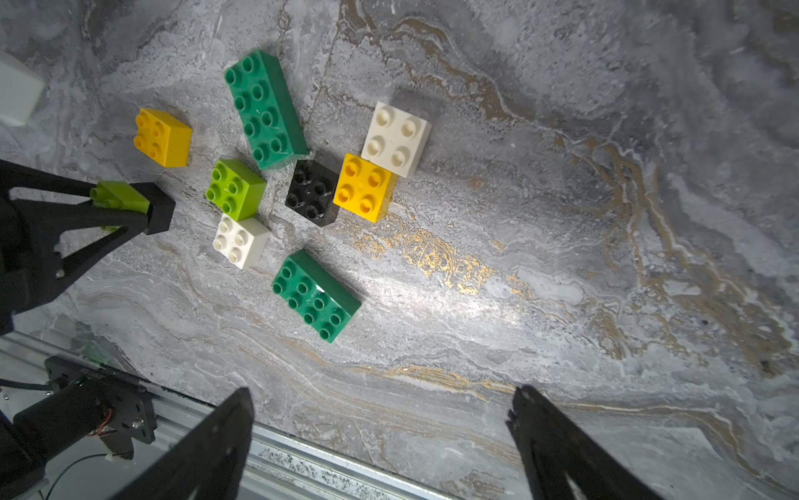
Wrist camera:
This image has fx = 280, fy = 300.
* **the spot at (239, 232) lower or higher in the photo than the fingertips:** higher
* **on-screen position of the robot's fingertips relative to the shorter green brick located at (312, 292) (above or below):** below
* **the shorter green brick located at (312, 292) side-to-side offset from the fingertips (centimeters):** 6 left
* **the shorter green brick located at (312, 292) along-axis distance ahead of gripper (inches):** 4
